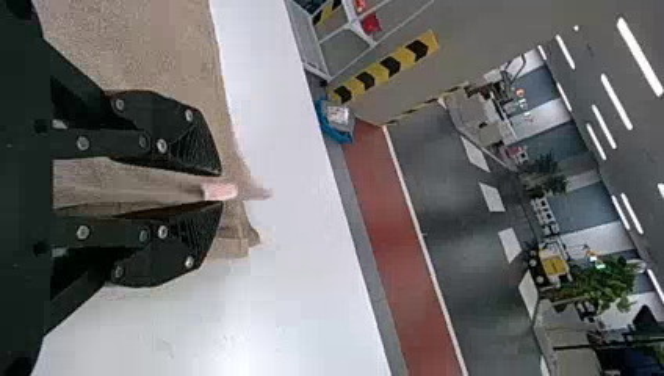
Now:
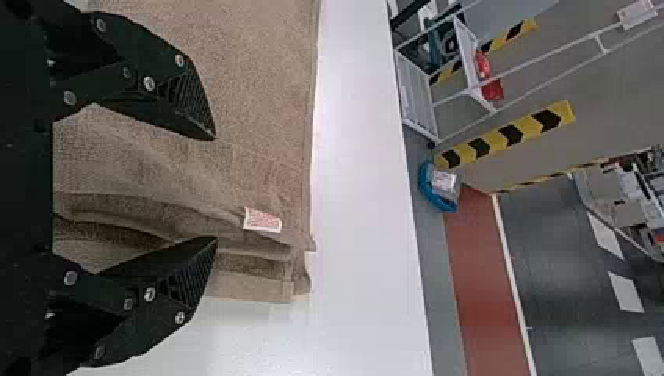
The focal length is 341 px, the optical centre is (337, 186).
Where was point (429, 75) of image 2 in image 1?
[312, 14]
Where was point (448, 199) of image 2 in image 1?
[344, 131]
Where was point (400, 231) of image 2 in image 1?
[301, 104]
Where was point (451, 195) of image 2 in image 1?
[346, 127]
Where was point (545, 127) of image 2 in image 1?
[418, 56]
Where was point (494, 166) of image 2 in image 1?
[380, 98]
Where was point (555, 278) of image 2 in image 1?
[440, 192]
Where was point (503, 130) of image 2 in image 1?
[384, 62]
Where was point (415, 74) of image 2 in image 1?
[299, 14]
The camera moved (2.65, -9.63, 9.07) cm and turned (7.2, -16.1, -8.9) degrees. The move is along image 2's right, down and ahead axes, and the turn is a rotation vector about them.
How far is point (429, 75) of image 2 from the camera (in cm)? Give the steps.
Match in image 1: (312, 14)
Lens distortion: small
With the camera's turn undone = (312, 14) rotated by (-7.2, 16.1, 8.9) degrees = (431, 66)
Shift in y = 66 − 75 = -9 px, too small to triangulate
Estimated depth ≈ 243.9 cm
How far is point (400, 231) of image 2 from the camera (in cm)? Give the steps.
Match in image 1: (301, 104)
Lens distortion: small
With the camera's turn undone = (301, 104) rotated by (-7.2, 16.1, 8.9) degrees = (407, 150)
Shift in y = 150 − 231 = -81 px
Pixels from centre = 150 − 186 = -36 px
Depth = (focal length × move down − pixels from centre × move ahead) ÷ shift = (341 × (-9.63) − (-36) × 9.07) ÷ (-81) = (-3283.83 − (-326.52)) ÷ (-81) = -2957.31 ÷ (-81) = 36.5 cm
